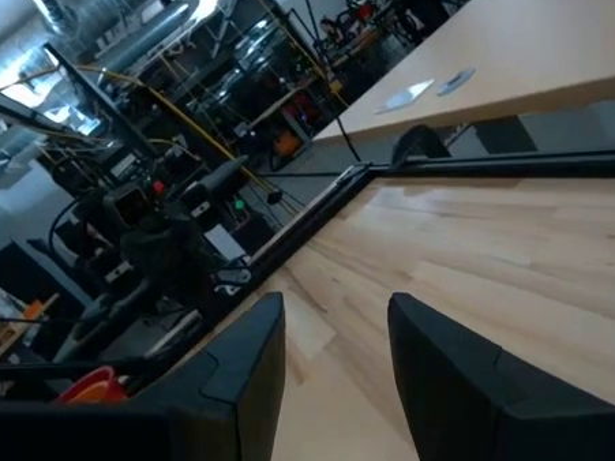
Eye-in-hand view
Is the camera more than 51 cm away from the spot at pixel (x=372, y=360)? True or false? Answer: False
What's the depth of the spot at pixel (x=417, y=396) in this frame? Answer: Around 0.093 m
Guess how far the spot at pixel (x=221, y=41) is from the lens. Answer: Around 4.829 m
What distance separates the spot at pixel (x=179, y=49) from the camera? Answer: Around 4.802 m
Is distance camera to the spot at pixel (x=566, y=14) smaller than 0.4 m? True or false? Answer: False
